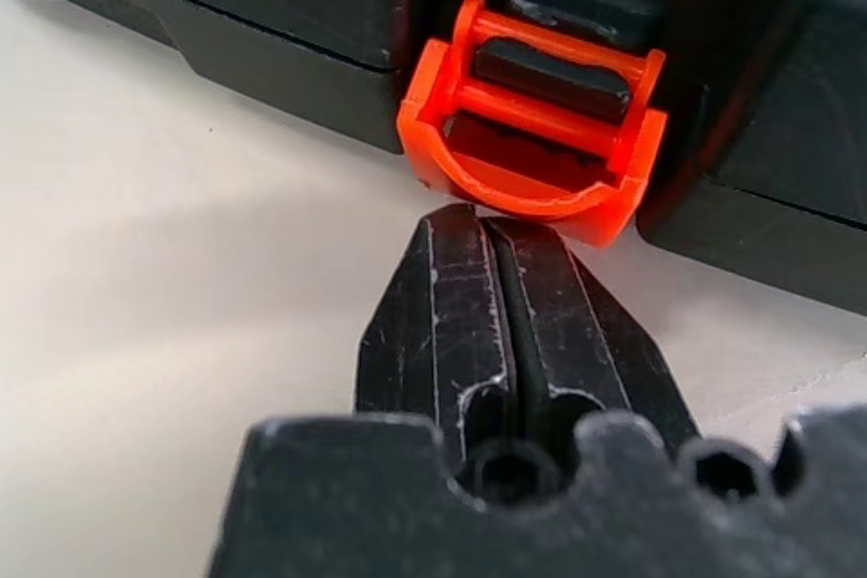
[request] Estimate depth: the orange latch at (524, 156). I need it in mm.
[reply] Its depth is about 87 millimeters.
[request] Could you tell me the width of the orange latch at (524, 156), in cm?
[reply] 2.7 centimeters, roughly.
